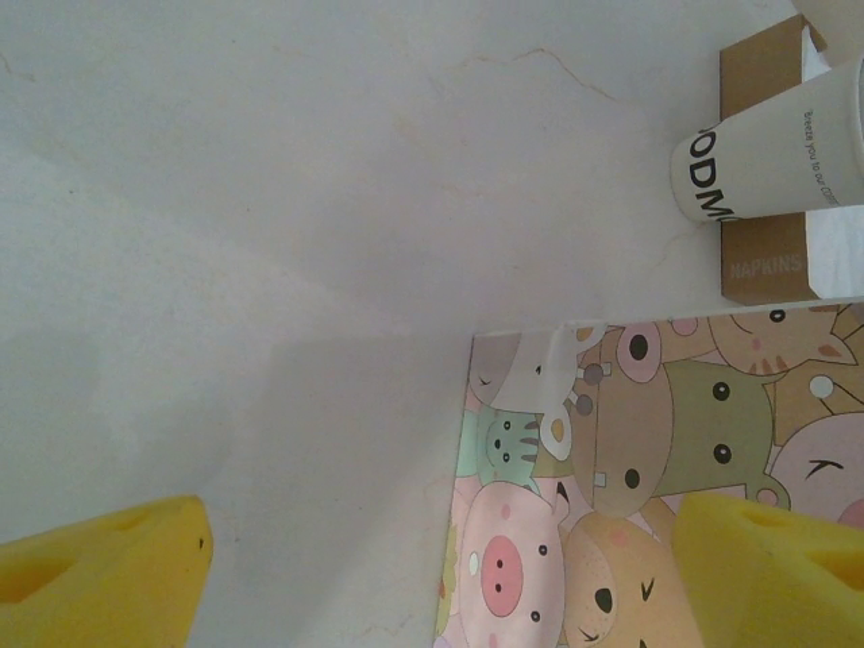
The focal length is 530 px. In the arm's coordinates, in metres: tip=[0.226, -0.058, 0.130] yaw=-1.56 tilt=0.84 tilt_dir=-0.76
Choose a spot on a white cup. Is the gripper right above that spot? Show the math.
White cup: at (787, 155)
Spot straight below the gripper: (238, 454)
Gap right in the picture ≈ 0.282 m
Gap up in the picture ≈ 0.152 m
Picture right, in the arm's axes = (cos(yaw), sin(yaw)) = (cos(-1.56), sin(-1.56)) = (0.011, -1.000)
Picture up, in the arm's axes = (-sin(yaw), cos(yaw)) = (1.000, 0.011)
Move = gap right × picture right + gap up × picture up = 0.282 × (0.011, -1.000) + 0.152 × (1.000, 0.011) = (0.155, -0.280) m
New position = tip + move = (0.226, -0.058) + (0.155, -0.280) = (0.381, -0.338) m
Distance to move = √(0.155² + (-0.280)²) = 0.320 m
Lined up (within 0.02 m)? 0.320 ≥ 0.02, so no
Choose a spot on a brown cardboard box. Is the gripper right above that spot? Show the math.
Brown cardboard box: at (763, 262)
Spot straight below the gripper: (238, 454)
Gap right in the picture ≈ 0.355 m
Gap up in the picture ≈ 0.107 m
Picture right, in the arm's axes = (cos(yaw), sin(yaw)) = (cos(-1.56), sin(-1.56)) = (0.011, -1.000)
Picture up, in the arm's axes = (-sin(yaw), cos(yaw)) = (1.000, 0.011)
Move = gap right × picture right + gap up × picture up = 0.355 × (0.011, -1.000) + 0.107 × (1.000, 0.011) = (0.111, -0.354) m
New position = tip + move = (0.226, -0.058) + (0.111, -0.354) = (0.337, -0.412) m
Distance to move = √(0.111² + (-0.354)²) = 0.371 m
Lined up (within 0.02 m)? 0.371 ≥ 0.02, so no
